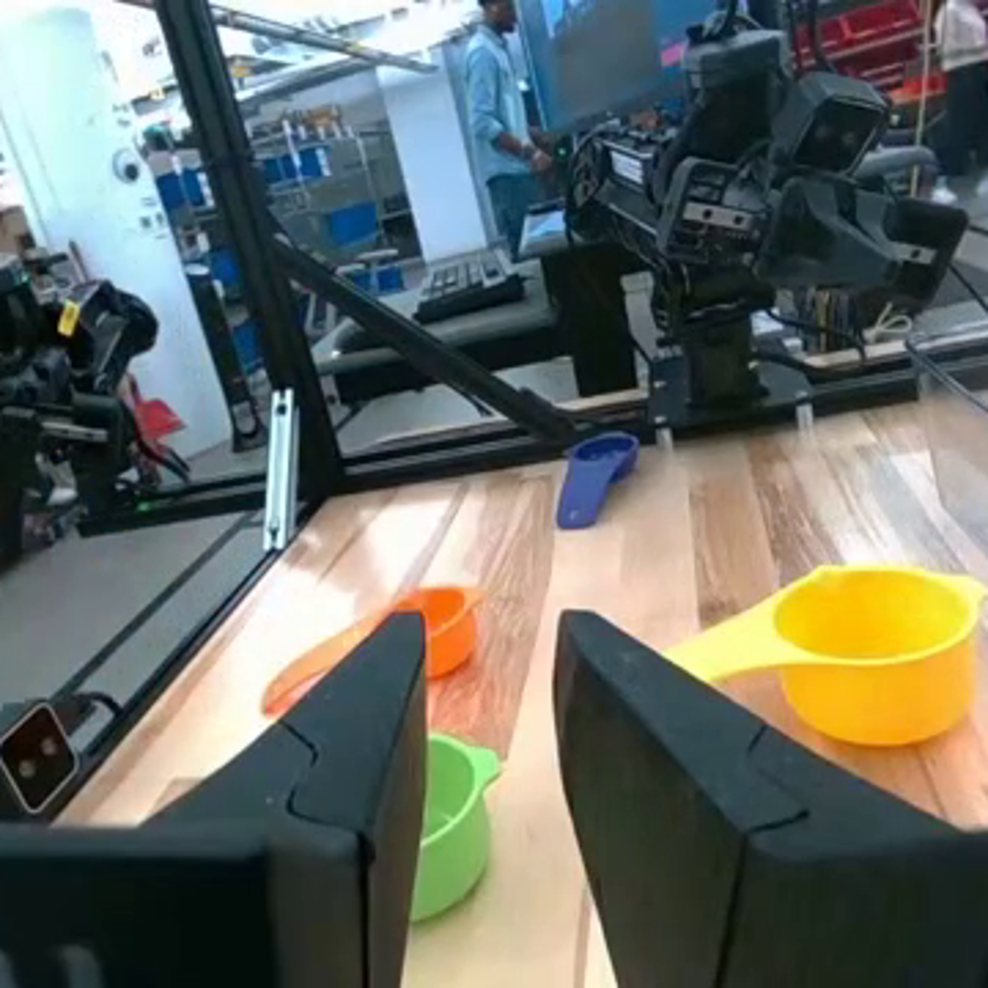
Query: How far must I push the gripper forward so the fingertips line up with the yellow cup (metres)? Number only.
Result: 0.245
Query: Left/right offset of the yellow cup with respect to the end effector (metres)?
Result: right by 0.187
